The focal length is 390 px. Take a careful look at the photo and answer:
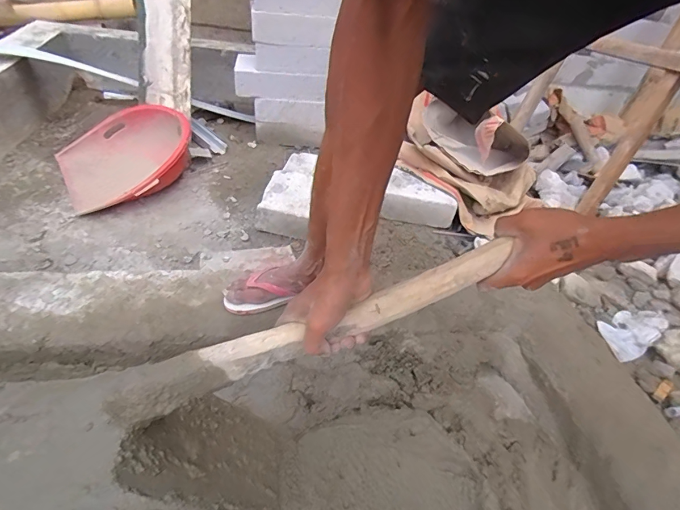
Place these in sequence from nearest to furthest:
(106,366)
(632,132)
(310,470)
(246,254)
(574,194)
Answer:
(310,470)
(106,366)
(246,254)
(632,132)
(574,194)

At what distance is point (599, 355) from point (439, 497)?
49.9 centimetres

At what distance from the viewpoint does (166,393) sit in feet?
1.436

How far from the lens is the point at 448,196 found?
49.57 inches

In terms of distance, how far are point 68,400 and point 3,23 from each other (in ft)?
5.662

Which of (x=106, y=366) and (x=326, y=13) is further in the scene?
(x=326, y=13)

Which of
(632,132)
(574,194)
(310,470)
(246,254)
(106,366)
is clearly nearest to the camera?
(310,470)

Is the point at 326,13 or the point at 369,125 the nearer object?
the point at 369,125

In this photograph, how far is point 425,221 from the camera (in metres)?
1.265

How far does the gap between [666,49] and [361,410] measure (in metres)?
1.349

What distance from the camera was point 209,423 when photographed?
54.4 centimetres

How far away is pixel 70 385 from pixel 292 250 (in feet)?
1.887

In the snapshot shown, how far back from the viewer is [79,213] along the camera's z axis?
1117 mm

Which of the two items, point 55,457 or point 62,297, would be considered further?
point 62,297

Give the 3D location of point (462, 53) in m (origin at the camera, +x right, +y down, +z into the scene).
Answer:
(0.142, -0.233, 0.452)

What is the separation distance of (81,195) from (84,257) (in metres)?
0.314

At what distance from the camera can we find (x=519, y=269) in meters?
0.404

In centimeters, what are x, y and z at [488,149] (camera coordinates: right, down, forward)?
(50.0, -35.6, 131.9)

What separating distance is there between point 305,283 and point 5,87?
3.928 ft

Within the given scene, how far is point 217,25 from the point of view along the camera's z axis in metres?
1.858

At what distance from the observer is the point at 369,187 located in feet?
1.246

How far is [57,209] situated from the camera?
112.0 cm

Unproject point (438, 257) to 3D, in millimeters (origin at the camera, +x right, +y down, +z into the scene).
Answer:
(296, 8, 1179)
